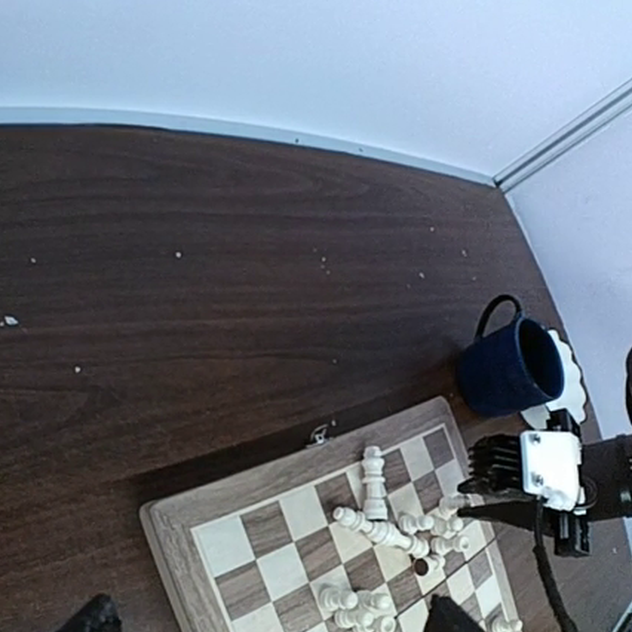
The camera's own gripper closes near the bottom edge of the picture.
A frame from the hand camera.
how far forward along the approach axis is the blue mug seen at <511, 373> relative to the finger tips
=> 33.2 cm.
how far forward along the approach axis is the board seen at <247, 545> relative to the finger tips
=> 16.3 cm.
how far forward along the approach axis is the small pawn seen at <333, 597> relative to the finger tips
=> 15.7 cm.
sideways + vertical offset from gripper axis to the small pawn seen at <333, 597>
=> Right 4.1 cm; down 18.2 cm.
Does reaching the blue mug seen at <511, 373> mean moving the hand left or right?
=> Right.
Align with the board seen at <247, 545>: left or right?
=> Left.
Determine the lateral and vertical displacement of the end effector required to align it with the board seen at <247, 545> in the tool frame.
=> Left 1.6 cm; down 13.6 cm.
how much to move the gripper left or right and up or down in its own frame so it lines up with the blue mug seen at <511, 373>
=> Right 22.4 cm; down 9.7 cm.
